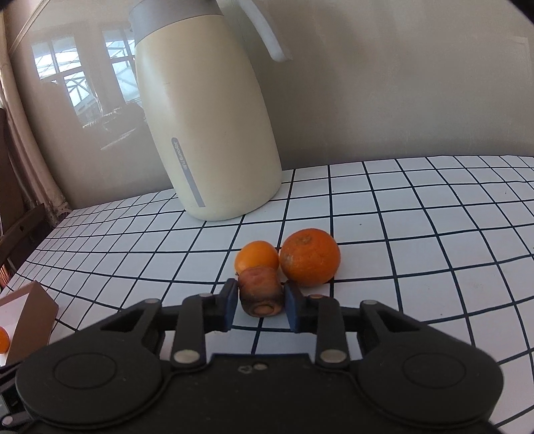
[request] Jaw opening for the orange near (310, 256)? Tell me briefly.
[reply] I'd estimate 4.1 cm.
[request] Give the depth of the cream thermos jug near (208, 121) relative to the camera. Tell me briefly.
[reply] That's 21.4 cm.
